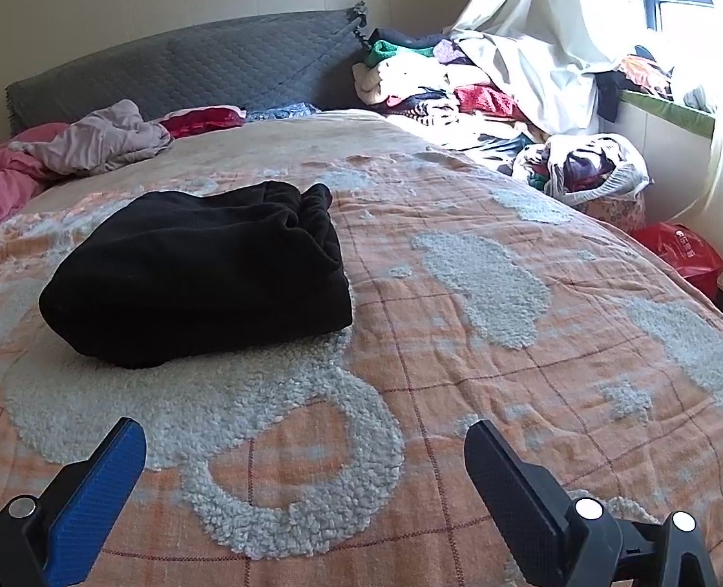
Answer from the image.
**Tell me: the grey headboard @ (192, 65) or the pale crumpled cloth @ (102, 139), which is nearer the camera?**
pale crumpled cloth

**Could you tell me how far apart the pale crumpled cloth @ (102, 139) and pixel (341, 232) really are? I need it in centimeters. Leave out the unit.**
108.1

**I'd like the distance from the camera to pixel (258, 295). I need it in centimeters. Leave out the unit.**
21.0

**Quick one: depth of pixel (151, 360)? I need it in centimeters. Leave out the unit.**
21.0

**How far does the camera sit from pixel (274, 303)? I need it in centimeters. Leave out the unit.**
21.2

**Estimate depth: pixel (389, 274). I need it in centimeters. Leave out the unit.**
29.4

